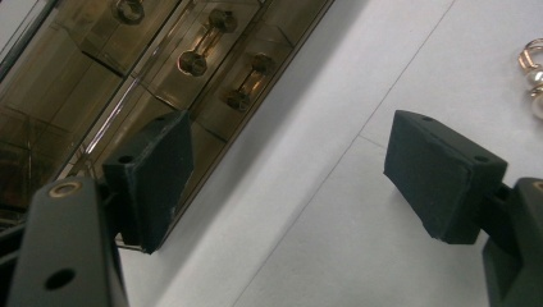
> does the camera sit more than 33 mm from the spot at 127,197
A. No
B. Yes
B. Yes
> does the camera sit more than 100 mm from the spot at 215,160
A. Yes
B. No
A. Yes
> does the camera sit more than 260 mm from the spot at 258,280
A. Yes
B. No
B. No
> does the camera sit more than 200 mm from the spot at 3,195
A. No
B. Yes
A. No
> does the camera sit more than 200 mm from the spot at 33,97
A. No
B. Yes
A. No
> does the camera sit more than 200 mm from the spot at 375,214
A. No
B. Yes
A. No
